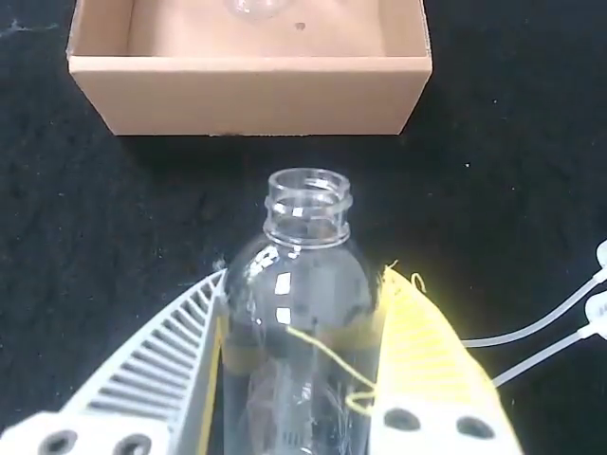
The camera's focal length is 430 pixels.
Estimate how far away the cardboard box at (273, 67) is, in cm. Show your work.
Actual span ≈ 15.8 cm
Opposite edges: (68, 67), (432, 67)
Apparent span = 432 − 68 = 364 px
Distance from the camera = focal length × actual span / apparent span = 430 × 15.8 / 364 = 18.7 cm
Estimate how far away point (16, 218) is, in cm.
22.2
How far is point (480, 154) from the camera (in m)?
0.247
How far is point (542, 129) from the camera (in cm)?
25.5
